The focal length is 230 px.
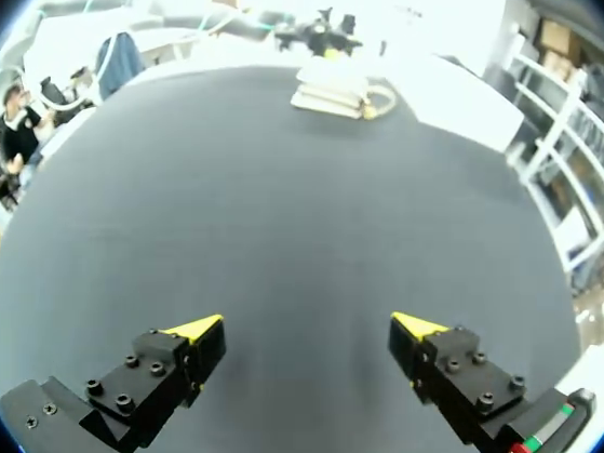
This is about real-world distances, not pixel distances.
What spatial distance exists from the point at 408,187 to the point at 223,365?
0.306 m

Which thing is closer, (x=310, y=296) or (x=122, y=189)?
(x=310, y=296)

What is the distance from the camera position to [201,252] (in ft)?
0.693

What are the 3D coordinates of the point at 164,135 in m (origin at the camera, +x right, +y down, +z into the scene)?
(-0.241, -0.161, 0.330)

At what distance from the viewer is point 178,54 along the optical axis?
55.97 inches

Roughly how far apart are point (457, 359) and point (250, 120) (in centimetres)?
40.9

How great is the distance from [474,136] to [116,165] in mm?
787

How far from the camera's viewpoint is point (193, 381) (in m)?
0.070

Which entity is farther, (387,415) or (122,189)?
(122,189)

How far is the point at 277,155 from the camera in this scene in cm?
30.6

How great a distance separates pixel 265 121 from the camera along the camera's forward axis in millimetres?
362

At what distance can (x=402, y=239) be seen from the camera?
0.791 feet

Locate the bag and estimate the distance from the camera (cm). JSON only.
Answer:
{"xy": [330, 96], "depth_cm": 38.3}

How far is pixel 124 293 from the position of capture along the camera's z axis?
0.569 ft

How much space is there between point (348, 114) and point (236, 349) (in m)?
0.418

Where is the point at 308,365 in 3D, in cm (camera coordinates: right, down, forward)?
(0.5, 11.2, 16.0)

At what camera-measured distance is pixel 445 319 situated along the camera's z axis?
187mm
